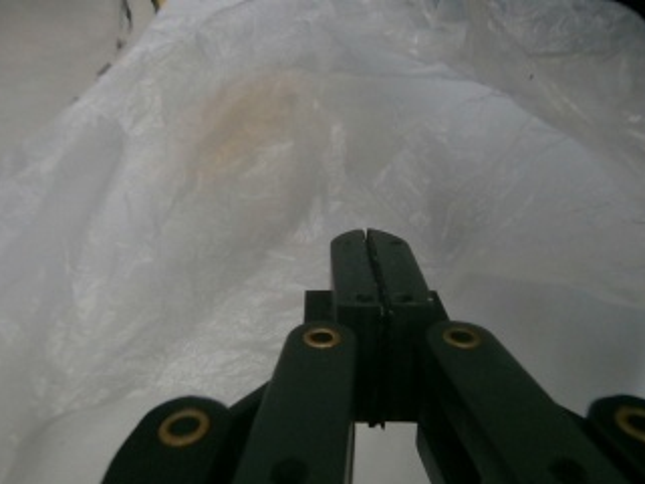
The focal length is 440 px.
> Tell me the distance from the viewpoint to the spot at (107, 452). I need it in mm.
The depth is 180 mm.
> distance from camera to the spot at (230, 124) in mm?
Roughly 301 mm from the viewpoint.
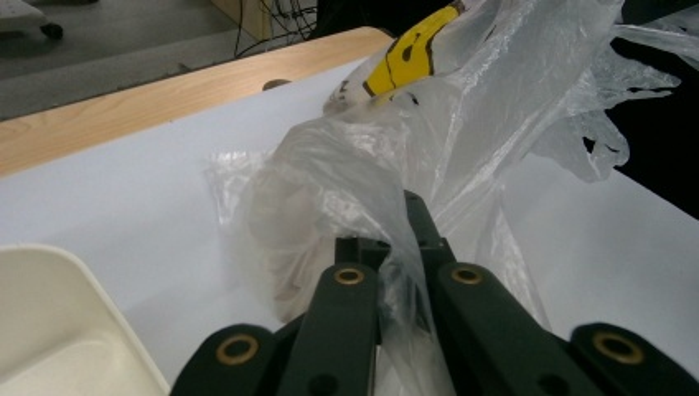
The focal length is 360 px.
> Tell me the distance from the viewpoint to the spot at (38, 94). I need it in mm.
The depth is 1176 mm.
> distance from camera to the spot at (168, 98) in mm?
Roughly 409 mm from the viewpoint.
